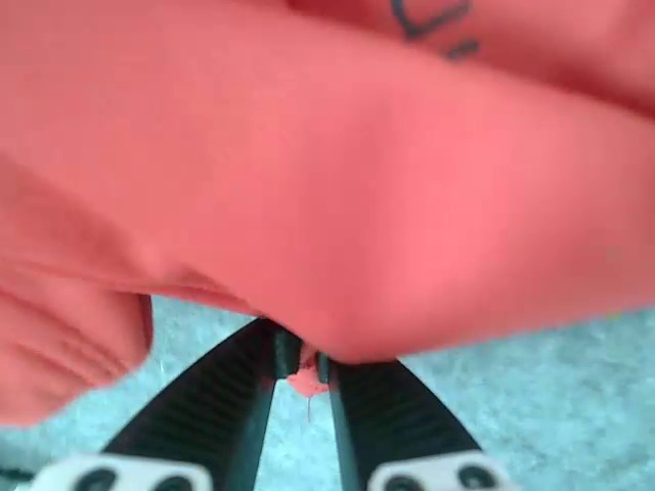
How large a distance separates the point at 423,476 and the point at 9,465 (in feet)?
0.811

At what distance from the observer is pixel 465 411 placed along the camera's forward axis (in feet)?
0.467

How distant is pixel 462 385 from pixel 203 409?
77 millimetres

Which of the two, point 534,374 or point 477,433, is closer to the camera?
point 534,374

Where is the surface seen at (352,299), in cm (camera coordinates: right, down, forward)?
(0.4, 1.3, 11.2)

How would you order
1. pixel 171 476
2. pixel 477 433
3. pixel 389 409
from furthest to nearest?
pixel 477 433
pixel 389 409
pixel 171 476

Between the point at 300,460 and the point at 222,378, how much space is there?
96mm

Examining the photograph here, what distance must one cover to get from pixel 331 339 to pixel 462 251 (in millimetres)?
41

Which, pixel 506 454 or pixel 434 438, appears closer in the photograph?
pixel 434 438

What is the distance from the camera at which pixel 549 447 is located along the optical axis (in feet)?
0.484

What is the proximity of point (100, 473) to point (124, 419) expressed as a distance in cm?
12.4

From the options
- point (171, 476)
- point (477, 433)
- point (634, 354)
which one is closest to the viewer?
point (171, 476)

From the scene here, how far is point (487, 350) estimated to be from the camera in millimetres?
123

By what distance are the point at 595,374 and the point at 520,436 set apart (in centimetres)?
3.6

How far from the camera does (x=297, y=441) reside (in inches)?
6.68

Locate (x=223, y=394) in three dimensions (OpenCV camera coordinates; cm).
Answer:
(-2.3, 3.1, 9.5)

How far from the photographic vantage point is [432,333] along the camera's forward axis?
0.113 m

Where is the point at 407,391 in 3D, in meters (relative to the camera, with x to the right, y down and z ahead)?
(0.015, 0.031, 0.099)

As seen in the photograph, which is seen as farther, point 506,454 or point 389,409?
point 506,454

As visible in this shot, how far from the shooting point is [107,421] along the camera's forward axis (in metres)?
0.183

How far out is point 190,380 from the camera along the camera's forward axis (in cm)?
9.8

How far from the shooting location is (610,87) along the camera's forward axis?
8.2 cm

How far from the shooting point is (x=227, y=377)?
10.1cm
